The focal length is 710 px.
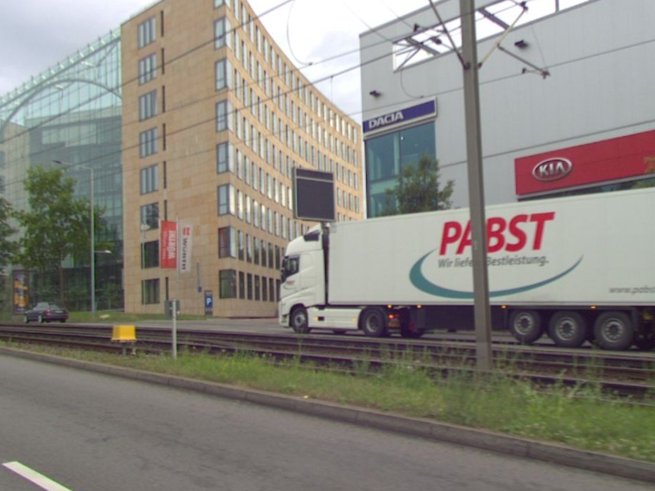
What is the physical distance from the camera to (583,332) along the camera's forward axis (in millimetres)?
20550

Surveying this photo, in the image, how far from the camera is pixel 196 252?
61.1 metres

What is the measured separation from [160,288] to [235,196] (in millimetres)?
9699

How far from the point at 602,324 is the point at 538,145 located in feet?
73.3

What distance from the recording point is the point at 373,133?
157 feet

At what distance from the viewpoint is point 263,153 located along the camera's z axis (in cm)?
7099

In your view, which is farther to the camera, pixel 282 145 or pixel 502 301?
pixel 282 145

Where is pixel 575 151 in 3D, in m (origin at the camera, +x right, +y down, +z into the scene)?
(12.96, -4.77, 36.93)

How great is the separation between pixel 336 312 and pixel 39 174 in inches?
1512

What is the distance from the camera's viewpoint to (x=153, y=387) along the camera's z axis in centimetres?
1022

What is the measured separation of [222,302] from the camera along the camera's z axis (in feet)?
191

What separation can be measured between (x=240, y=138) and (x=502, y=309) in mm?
46234

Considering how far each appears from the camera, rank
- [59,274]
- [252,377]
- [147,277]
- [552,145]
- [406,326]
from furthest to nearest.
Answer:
[147,277], [59,274], [552,145], [406,326], [252,377]

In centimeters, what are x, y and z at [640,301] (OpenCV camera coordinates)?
(777, 136, 1733)

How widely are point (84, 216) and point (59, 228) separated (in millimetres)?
3698

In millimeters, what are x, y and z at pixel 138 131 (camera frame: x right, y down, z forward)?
(-18129, -10534, 68803)

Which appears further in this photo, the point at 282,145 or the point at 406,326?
the point at 282,145

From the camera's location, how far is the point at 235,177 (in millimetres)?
60681

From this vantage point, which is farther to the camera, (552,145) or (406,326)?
(552,145)

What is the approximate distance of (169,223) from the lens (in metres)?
64.2

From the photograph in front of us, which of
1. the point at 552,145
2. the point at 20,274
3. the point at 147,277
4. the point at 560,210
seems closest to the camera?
the point at 560,210

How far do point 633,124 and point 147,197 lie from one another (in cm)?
4535

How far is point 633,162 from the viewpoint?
34.6 m
